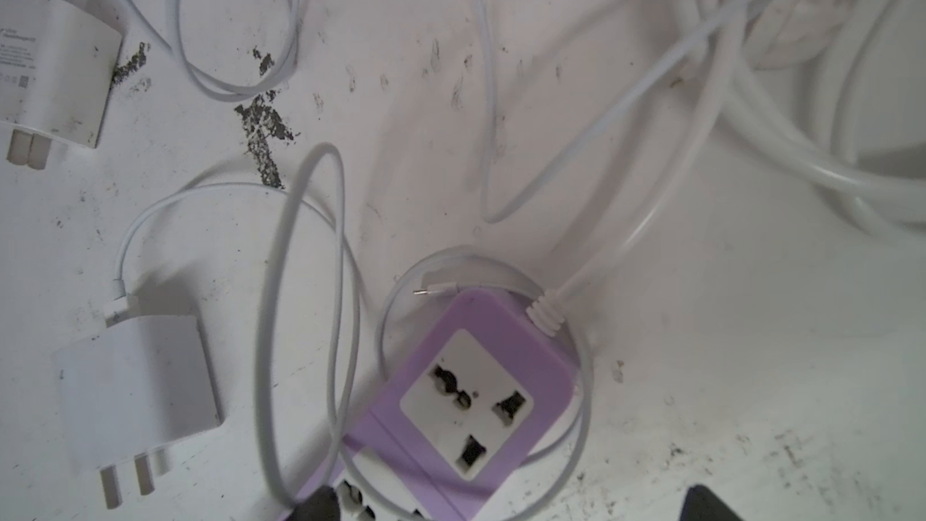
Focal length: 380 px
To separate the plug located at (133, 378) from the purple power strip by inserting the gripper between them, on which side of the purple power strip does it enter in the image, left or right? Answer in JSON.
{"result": "left"}
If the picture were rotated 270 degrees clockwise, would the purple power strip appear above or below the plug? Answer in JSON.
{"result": "above"}
